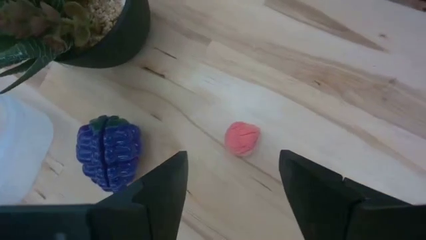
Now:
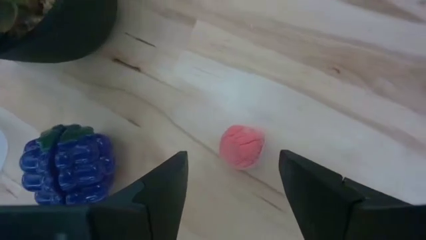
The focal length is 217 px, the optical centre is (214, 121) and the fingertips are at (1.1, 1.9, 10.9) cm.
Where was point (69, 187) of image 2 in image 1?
[110, 161]
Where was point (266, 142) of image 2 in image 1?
[261, 134]
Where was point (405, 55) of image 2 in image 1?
[368, 74]
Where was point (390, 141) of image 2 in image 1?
[358, 139]
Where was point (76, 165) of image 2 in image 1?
[116, 145]
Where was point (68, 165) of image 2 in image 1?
[111, 144]
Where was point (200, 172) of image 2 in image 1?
[208, 158]
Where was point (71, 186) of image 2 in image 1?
[111, 161]
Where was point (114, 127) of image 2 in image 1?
[141, 120]
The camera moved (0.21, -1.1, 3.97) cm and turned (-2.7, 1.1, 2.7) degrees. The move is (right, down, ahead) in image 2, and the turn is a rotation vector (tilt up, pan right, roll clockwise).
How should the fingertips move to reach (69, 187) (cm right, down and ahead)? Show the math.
In image 1: (110, 161)
Lens distortion: small
Without the rotation = (110, 161) rotated by (2.7, -1.1, -2.7) degrees = (107, 156)
Shift in x = 107 - 69 = 38 px
Pixels from centre = 107 - 214 = -107 px
Depth = (focal length × move right - pixels from centre × move ahead) / shift = (217 × 0.21 - (-107) × 3.97) / 38 = (45.57 - (-424.79)) / 38 = 470.36 / 38 = 12.4 cm
Right of the camera = (x - centre x) × depth / focal length = (69 - 214) × 12.4 / 217 = -8.3 cm
Down from the camera = (y - centre y) × depth / focal length = (187 - 121) × 12.4 / 217 = 3.8 cm
From the fingertips = (right, down, depth) - fingertips = (-8.3, 3.8, 12.4) - (1.1, 1.9, 10.9) = (-9.4, 1.9, 1.5) cm
Between the fingers? no
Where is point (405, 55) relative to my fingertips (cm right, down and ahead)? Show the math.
In image 1: (368, 74)
Lens distortion: small
Without the rotation = (368, 74) rotated by (2.7, -1.1, -2.7) degrees = (361, 57)
Shift in x = 361 - 405 = -44 px
Pixels from centre = 361 - 214 = 147 px
Depth = (focal length × move right - pixels from centre × move ahead) / shift = (217 × 0.21 - 147 × 3.97) / (-44) = (45.57 - 583.59) / (-44) = -538.02 / (-44) = 12.2 cm
Right of the camera ≈ 10.9 cm
Down from the camera ≈ -3.7 cm
From the fingertips = (right, down, depth) - fingertips = (10.9, -3.7, 12.2) - (1.1, 1.9, 10.9) = (9.8, -5.6, 1.3) cm
Between the fingers? no
